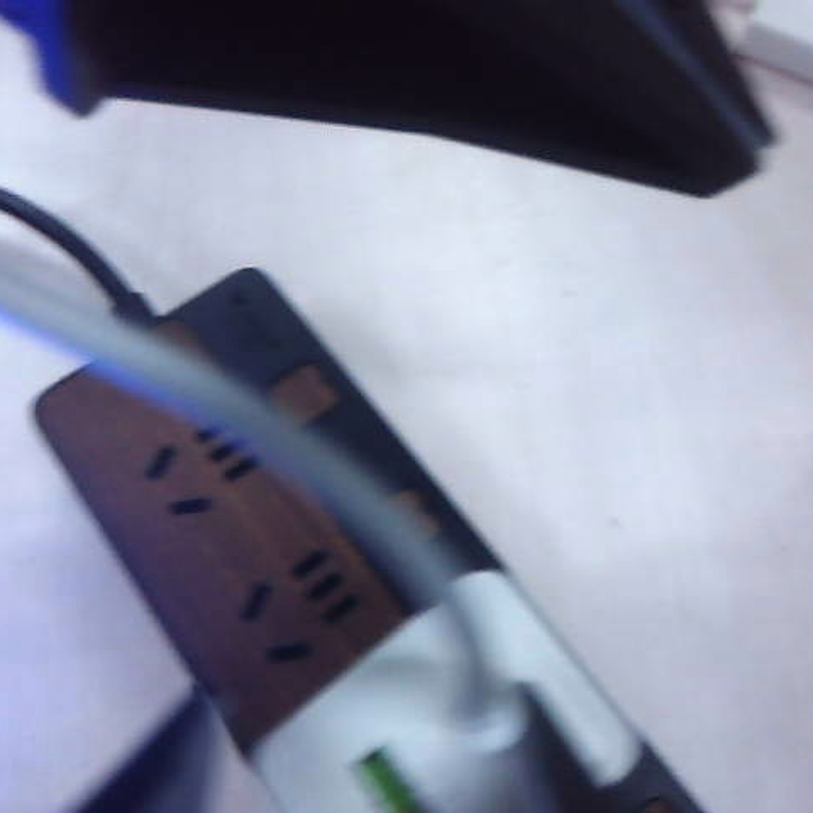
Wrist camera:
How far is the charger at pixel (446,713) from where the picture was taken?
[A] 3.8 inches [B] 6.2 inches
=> [B] 6.2 inches
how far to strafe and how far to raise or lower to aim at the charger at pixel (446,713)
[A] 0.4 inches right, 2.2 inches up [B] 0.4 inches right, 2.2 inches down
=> [B] 0.4 inches right, 2.2 inches down
